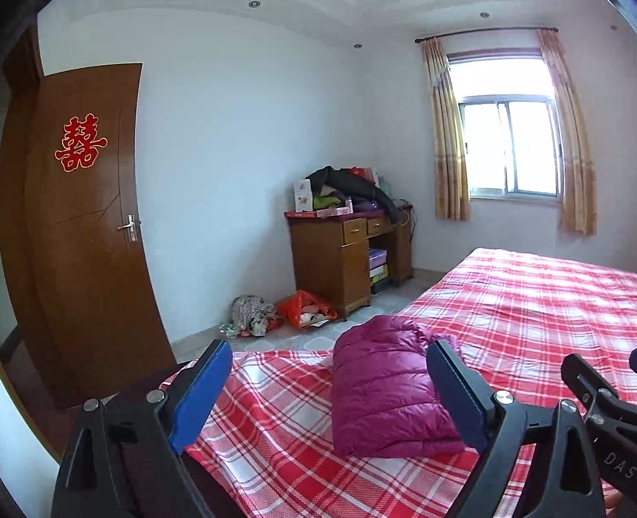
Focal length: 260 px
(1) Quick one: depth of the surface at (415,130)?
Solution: 238 cm
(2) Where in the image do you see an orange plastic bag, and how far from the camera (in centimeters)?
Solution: (307,310), 195 cm
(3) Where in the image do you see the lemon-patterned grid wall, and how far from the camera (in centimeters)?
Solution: lemon-patterned grid wall not visible
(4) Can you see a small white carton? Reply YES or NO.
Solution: YES
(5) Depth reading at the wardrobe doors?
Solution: no wardrobe doors in view
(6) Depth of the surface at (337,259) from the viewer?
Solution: 193 cm
